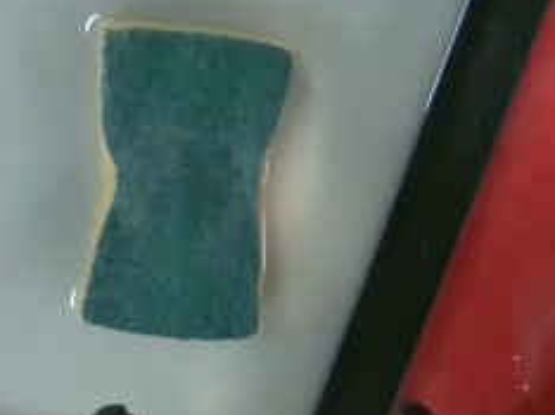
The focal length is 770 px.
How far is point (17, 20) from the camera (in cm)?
23.2
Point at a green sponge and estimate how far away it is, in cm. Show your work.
Location: (195, 81)
Edges: (174, 337), (198, 32)
Size in the image = sqrt((198 - 174)**2 + (337 - 32)**2) = 306 px
Physical size ~ 8.8 cm
Distance = focal length * physical size / size in the image = 770 * 8.8 / 306 = 22.1 cm
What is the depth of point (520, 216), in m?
0.27
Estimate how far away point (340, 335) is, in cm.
26.5
